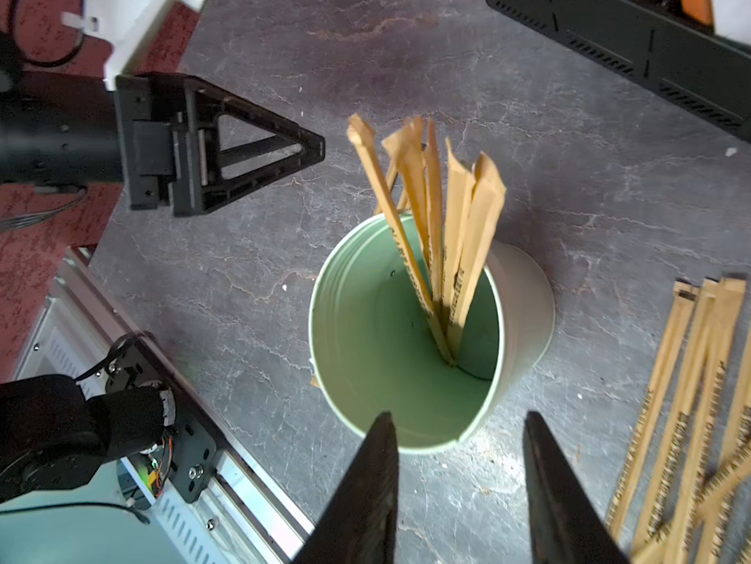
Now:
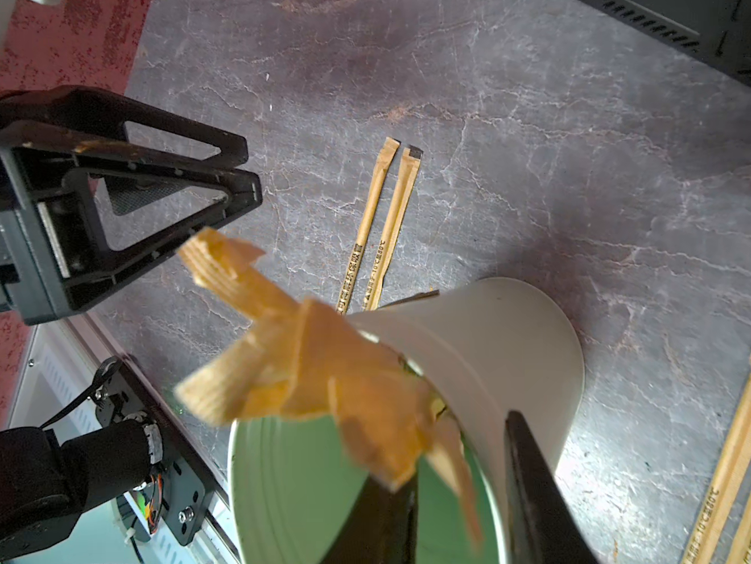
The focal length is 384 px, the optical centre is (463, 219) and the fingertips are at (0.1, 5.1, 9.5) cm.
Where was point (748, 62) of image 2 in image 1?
[664, 82]
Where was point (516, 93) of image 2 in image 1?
[506, 104]
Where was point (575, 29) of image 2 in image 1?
[550, 59]
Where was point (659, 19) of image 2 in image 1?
[606, 52]
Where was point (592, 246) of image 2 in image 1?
[561, 215]
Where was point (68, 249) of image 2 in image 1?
[208, 166]
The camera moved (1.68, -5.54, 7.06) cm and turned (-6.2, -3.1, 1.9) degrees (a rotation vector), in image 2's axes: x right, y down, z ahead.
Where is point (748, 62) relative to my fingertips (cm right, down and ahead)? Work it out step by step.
In image 1: (664, 82)
Lens distortion: small
Without the rotation = (664, 82) rotated by (6.2, 3.1, -1.9) degrees = (696, 20)
Shift in x = 696 − 748 = -52 px
Pixels from centre = 696 − 463 = 233 px
Depth = (focal length × move right − pixels from centre × move ahead) ÷ shift = (384 × 1.68 − 233 × 7.06) ÷ (-52) = (645.12 − 1644.98) ÷ (-52) = -999.86 ÷ (-52) = 19.2 cm
Right of the camera ≈ 14.3 cm
Down from the camera ≈ -7.3 cm
Offset = (right, down, depth) − fingertips = (14.3, -7.3, 19.2) − (0.1, 5.1, 9.5) = (14.2, -12.4, 9.7) cm
Between the fingers? no
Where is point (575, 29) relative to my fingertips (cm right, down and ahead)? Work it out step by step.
In image 1: (550, 59)
Lens distortion: small, but non-square pixels can throw off triangulation
Depth ≈ 24.9 cm
Right of the camera ≈ 7.3 cm
Down from the camera ≈ -11.5 cm
Offset = (right, down, depth) − fingertips = (7.3, -11.5, 24.9) − (0.1, 5.1, 9.5) = (7.2, -16.6, 15.4) cm
Between the fingers? no
